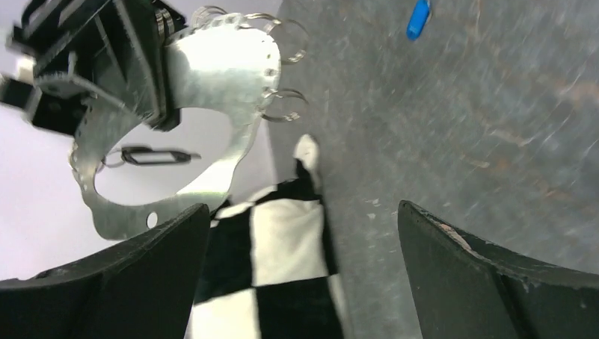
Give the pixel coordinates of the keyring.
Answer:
(209, 71)

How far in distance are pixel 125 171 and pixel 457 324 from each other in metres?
0.818

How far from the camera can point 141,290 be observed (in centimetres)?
8.8

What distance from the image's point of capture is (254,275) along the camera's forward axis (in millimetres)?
526

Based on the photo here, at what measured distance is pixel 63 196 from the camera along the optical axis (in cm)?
69.8

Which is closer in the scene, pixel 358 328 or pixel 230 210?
pixel 358 328

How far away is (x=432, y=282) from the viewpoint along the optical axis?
0.351 ft

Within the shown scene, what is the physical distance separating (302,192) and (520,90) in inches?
15.24

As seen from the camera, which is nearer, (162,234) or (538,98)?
(162,234)

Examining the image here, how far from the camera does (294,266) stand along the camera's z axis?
53.1 centimetres

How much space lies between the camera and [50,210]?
0.679 m

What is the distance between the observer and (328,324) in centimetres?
51.3

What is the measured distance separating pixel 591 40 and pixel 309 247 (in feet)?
1.444

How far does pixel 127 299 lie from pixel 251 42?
0.402 feet

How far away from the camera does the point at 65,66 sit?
0.218 m

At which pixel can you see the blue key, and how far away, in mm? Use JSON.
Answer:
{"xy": [417, 17], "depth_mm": 382}

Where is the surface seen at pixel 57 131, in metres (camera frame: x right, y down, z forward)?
(-0.198, -0.032, 0.267)

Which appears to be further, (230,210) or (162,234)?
(230,210)

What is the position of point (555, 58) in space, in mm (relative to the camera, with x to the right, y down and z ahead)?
(208, -90, 255)
